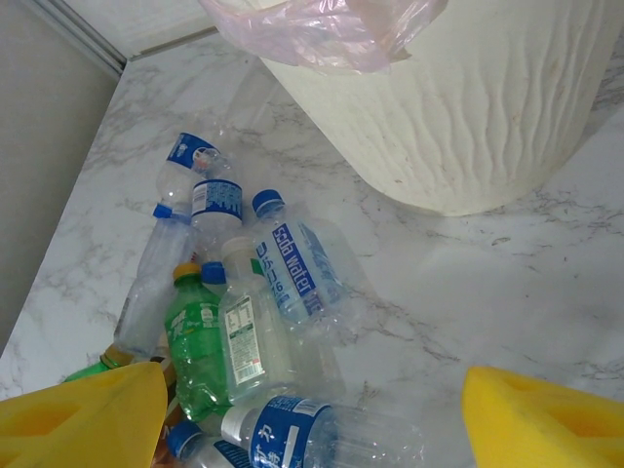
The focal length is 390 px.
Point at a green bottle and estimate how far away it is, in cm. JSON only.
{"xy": [196, 341], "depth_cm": 36.0}
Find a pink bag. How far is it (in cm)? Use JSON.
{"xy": [322, 33], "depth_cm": 16.2}
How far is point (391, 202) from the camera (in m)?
0.385
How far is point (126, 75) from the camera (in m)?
0.760
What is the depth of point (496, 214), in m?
0.334
